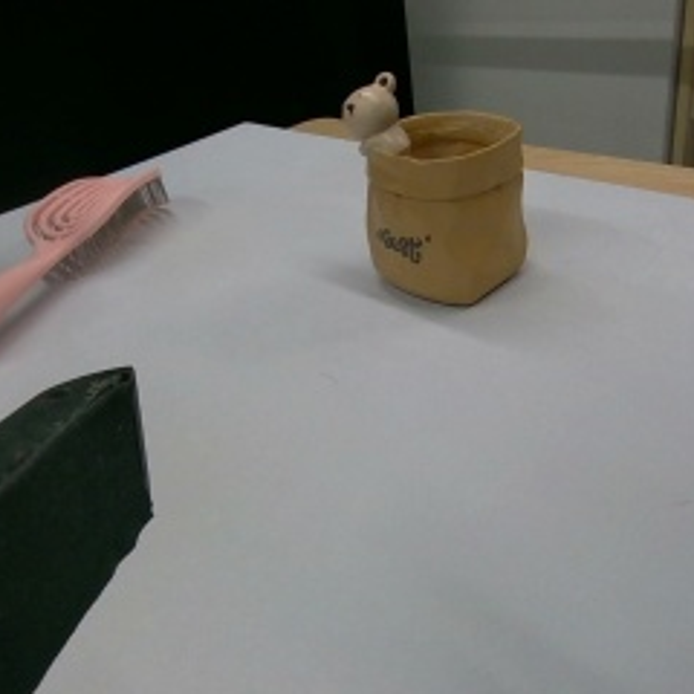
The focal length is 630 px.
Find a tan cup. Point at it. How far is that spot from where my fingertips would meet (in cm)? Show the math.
Where the fingertips would meet: pixel (444, 382), depth ≈ 11.2 cm
Tan cup: pixel (443, 192), depth ≈ 28.3 cm
Forward = object depth - fingertip depth = 28.3 - 11.2 = 17.1 cm
Right of the fingertips ≈ 1.3 cm
Down from the fingertips ≈ -7.6 cm
Distance = √(forward² + right² + down²) = √(17.1² + 1.3² + (-7.6)²) = 18.8 cm
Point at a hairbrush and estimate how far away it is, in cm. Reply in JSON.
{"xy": [79, 218], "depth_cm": 42.3}
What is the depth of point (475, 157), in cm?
27.5
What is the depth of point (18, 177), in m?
1.066
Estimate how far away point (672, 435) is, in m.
0.226
